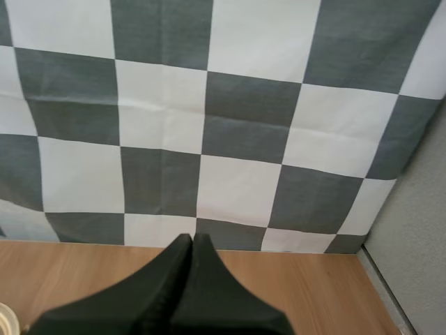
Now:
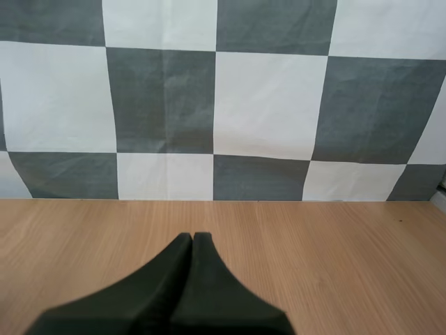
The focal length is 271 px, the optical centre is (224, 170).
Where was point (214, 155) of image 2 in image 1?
[197, 218]
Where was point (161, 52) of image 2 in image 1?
[161, 151]
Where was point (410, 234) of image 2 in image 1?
[331, 285]
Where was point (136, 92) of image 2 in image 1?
[141, 175]
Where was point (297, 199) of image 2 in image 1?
[257, 250]
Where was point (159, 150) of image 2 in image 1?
[156, 213]
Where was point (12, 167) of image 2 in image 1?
[46, 222]
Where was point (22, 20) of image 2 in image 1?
[61, 127]
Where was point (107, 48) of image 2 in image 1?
[121, 147]
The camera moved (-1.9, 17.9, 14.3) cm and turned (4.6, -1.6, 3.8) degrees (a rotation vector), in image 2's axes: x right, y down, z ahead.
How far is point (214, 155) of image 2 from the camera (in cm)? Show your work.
In image 1: (197, 218)
Lens distortion: small
With the camera's turn undone = (197, 218) rotated by (-4.6, 1.6, -3.8) degrees = (208, 242)
Disparity in y = 242 − 155 = 87 px
Pixels from centre = 242 − 170 = 72 px
Depth = (focal length × move down − pixels from centre × move ahead) ÷ disparity = (271 × 17.9 − 72 × 14.3) ÷ 87 = (4850.9 − 1029.6) ÷ 87 = 3821.3 ÷ 87 = 43.9 cm
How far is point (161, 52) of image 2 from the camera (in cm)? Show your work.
In image 1: (161, 151)
Lens distortion: small
With the camera's turn undone = (161, 151) rotated by (-4.6, 1.6, -3.8) degrees = (169, 177)
Disparity in y = 177 − 52 = 125 px
Pixels from centre = 177 − 170 = 7 px
Depth = (focal length × move down − pixels from centre × move ahead) ÷ disparity = (271 × 17.9 − 7 × 14.3) ÷ 125 = (4850.9 − 100.1) ÷ 125 = 4750.8 ÷ 125 = 38.0 cm
